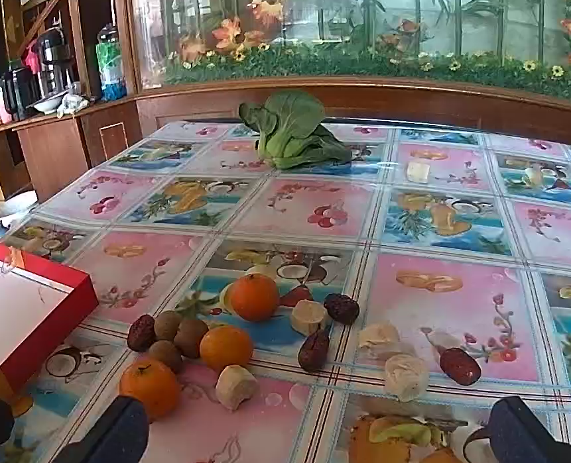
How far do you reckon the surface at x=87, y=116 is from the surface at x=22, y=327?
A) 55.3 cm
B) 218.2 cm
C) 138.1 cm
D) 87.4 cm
C

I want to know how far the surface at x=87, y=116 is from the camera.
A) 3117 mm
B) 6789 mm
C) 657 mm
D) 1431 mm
D

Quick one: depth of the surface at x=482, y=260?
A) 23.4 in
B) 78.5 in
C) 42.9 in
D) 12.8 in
D

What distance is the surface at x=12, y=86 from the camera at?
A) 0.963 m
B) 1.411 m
B

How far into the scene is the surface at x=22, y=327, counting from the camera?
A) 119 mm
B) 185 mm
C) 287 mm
C

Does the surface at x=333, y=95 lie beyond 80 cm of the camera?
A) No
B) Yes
B

